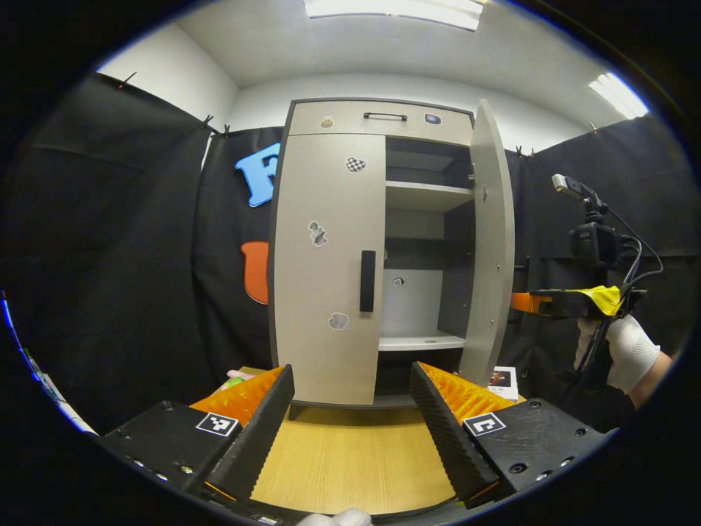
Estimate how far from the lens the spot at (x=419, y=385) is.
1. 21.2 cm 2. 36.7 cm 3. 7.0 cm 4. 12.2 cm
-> 4
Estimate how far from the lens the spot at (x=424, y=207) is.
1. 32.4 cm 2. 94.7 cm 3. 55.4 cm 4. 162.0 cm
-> 3
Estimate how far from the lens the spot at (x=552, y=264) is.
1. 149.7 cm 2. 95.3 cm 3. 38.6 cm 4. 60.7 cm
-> 4
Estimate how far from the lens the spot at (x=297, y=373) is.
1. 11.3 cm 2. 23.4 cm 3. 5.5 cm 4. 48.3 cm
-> 4
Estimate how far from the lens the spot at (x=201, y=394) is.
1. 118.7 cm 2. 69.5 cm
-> 2
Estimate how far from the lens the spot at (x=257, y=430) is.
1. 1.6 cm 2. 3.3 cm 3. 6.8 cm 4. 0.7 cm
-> 3
